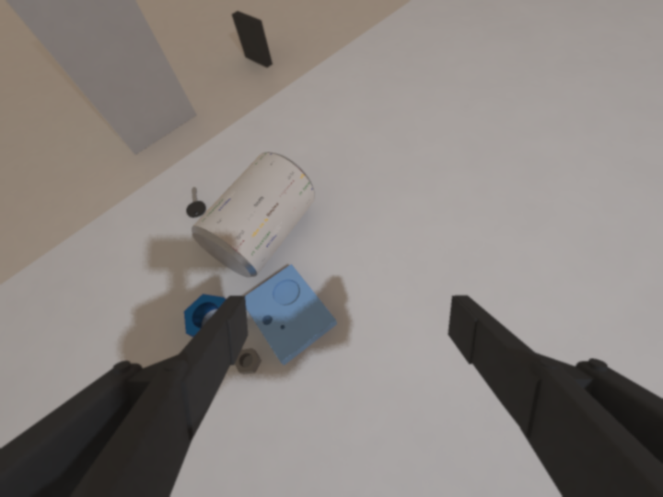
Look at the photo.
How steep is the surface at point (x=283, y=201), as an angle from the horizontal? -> Roughly 53 degrees.
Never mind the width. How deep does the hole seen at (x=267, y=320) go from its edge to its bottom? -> Roughly 0.8 cm.
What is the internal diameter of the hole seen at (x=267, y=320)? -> Roughly 0.9 cm.
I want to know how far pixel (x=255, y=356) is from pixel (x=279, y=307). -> Roughly 4.6 cm.
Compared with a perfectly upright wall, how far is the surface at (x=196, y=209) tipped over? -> Roughly 89 degrees.
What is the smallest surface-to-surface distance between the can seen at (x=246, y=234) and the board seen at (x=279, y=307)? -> Roughly 1.0 cm.
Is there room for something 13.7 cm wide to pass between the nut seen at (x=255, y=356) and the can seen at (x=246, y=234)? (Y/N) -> N.
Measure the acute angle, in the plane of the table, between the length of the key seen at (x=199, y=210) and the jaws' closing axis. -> Roughly 65 degrees.
